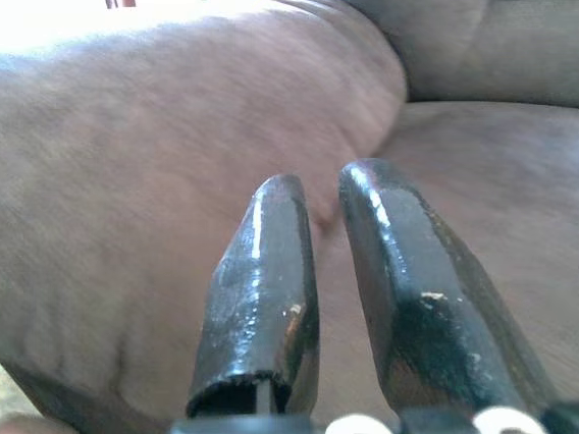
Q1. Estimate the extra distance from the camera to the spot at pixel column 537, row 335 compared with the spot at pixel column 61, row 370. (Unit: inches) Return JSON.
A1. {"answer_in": 2.0}

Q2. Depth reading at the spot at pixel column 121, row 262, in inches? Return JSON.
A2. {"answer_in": 6.5}

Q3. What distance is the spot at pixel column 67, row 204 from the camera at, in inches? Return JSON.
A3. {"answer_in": 6.5}

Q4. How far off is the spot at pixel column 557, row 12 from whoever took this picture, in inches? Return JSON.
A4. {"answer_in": 18.7}

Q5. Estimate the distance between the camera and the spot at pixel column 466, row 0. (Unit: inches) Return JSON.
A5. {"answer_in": 19.6}

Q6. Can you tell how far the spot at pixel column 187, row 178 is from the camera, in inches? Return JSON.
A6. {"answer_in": 7.6}

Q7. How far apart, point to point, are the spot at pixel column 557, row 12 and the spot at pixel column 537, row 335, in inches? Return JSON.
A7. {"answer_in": 17.3}

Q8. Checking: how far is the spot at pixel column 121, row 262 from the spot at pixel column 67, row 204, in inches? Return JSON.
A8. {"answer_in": 1.3}

